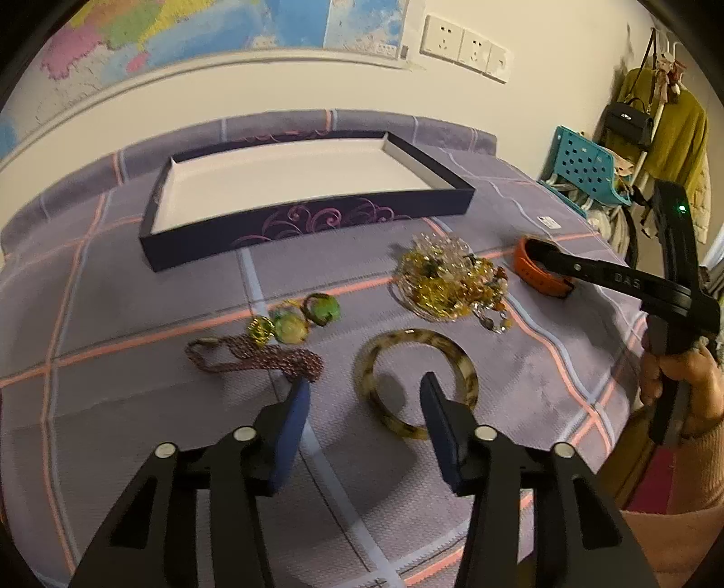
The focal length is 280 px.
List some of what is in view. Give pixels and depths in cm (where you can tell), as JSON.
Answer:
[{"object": "tray", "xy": [316, 222], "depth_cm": 20.1}, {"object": "chain necklace", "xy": [257, 360]}, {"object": "tortoiseshell bangle", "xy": [414, 378]}]

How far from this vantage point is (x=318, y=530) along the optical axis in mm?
88

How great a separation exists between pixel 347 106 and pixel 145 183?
33.5 cm

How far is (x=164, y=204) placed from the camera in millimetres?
201

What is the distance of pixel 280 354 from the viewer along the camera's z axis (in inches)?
5.43

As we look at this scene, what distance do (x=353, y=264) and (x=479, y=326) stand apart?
0.096 m

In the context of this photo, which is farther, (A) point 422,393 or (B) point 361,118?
(B) point 361,118

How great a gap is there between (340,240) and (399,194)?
0.209ft

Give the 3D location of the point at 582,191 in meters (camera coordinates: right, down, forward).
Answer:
(0.695, -0.383, 0.608)

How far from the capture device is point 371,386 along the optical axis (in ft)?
0.441

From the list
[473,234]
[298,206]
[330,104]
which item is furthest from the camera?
[330,104]

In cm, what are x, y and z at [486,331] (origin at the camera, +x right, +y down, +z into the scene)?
(8.1, 1.2, 17.0)

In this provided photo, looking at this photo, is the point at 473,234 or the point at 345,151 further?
the point at 345,151

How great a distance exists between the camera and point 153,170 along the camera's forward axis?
0.276m

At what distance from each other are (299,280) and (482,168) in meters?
0.393

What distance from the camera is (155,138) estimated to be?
0.843 ft

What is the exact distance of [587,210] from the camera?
61.0 centimetres

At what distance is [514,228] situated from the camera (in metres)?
0.273
